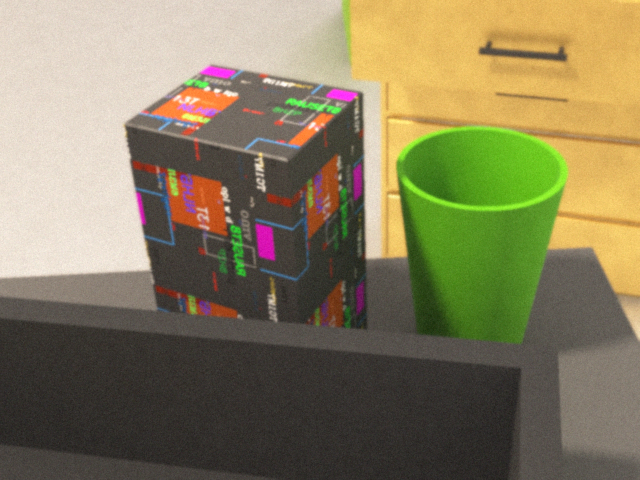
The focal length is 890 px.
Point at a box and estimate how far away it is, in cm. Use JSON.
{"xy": [254, 198], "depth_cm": 32.8}
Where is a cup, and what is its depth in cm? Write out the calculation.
Pixel: (474, 245)
Edge pixels: (403, 226), (549, 239)
Size in the image = √((549 − 403)² + (239 − 226)²) = 147 px
Real size ≈ 6.2 cm
Depth = focal length × real size ÷ size in the image = 890 × 6.2 ÷ 147 = 37.5 cm
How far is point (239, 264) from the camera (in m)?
0.350
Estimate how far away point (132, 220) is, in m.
2.060
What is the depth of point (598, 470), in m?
0.358
